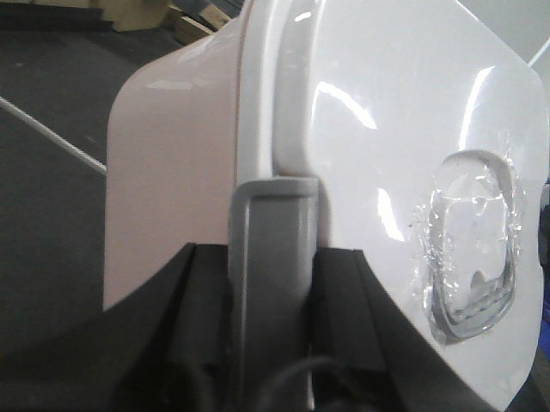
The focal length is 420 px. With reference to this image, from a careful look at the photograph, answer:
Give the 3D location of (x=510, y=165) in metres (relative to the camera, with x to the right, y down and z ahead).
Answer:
(0.134, -0.012, 0.233)

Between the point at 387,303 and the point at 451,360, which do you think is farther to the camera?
the point at 451,360

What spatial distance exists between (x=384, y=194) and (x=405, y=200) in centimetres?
1.6

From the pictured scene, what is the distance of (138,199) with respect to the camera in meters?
0.202

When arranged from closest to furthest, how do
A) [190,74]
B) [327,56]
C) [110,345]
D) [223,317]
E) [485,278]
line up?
[110,345]
[223,317]
[327,56]
[190,74]
[485,278]

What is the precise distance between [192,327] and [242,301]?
0.058 feet

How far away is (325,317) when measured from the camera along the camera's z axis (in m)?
0.085

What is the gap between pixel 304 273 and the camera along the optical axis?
102mm

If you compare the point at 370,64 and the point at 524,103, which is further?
the point at 524,103

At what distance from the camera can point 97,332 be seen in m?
0.073

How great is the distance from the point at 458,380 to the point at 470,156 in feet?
0.529

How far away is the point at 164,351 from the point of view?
0.078m

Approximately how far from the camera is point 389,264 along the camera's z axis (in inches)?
6.35

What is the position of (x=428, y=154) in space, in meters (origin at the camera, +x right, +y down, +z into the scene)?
(0.067, -0.014, 0.176)

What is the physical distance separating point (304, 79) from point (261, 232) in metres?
0.054

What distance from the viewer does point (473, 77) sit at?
0.659 ft

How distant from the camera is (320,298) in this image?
3.67 inches

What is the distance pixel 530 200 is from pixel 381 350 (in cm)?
24.5

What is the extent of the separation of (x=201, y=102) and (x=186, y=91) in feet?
0.048

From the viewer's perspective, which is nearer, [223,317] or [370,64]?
[223,317]

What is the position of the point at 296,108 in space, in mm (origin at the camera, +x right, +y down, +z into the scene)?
(9, -24, 129)

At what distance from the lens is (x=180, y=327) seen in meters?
0.083

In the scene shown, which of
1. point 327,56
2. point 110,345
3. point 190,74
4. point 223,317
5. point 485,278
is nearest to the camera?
point 110,345
